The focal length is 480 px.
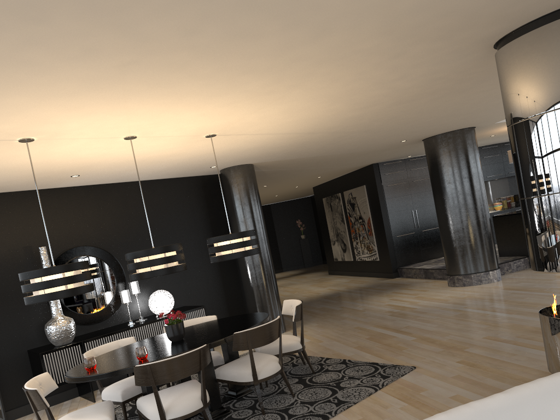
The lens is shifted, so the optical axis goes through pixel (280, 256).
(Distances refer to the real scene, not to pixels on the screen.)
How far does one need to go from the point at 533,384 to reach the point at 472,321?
4484 mm

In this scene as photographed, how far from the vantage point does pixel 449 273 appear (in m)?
8.82

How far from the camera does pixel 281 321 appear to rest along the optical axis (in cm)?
774

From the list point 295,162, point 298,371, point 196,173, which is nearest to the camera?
point 298,371

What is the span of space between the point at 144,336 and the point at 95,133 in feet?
9.96

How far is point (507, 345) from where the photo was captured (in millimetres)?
4979

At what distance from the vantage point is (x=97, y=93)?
3204mm

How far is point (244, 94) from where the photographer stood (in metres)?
3.87

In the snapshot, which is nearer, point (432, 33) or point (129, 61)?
point (129, 61)

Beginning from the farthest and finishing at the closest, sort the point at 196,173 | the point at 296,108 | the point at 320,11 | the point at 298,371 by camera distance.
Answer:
the point at 196,173 > the point at 298,371 > the point at 296,108 > the point at 320,11

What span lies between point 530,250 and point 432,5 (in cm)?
210

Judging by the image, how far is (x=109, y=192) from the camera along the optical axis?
6.80 m

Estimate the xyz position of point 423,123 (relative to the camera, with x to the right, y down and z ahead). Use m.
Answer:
(2.09, -1.93, 7.03)

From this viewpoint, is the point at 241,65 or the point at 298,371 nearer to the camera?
the point at 241,65

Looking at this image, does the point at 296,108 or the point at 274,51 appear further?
the point at 296,108

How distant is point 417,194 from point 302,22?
30.8 feet

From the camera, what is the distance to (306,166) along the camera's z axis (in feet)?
30.6

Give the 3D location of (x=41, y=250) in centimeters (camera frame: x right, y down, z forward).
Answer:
(-287, -7, 580)

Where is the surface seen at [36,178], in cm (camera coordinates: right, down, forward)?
(-279, -89, 553)

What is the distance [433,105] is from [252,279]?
142 inches

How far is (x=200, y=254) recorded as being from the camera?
302 inches

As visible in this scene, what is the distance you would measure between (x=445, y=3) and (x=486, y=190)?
1118 cm

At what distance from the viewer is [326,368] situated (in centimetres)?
535
